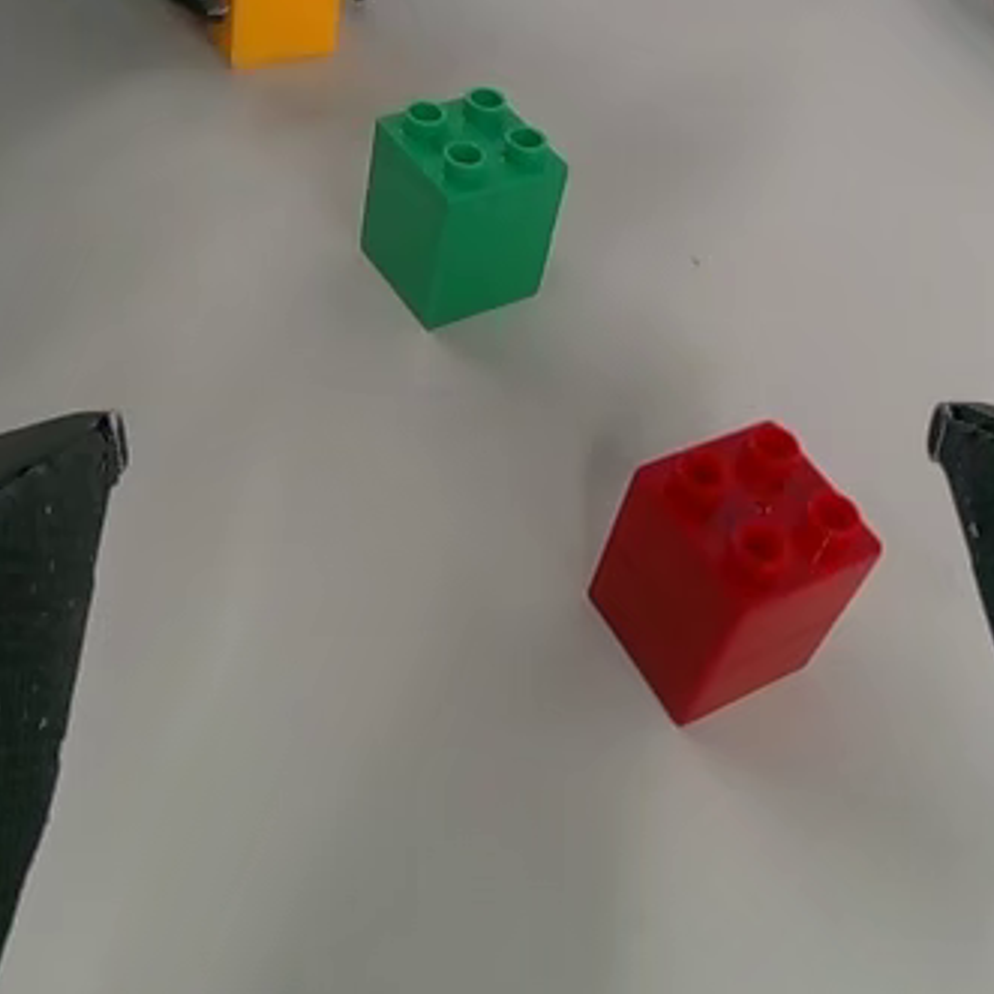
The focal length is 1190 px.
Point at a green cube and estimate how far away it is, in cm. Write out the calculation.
Pixel: (466, 178)
Opposite edges: (432, 104), (496, 308)
Size in the image = sqrt((496 - 432)^2 + (308 - 104)^2) = 214 px
Physical size ≈ 4.8 cm
Depth = focal length * physical size / size in the image = 1190 * 4.8 / 214 = 26.7 cm
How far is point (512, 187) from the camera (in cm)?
24.8
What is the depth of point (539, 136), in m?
0.26
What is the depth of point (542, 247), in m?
0.27
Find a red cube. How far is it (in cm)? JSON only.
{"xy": [731, 566], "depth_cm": 18.5}
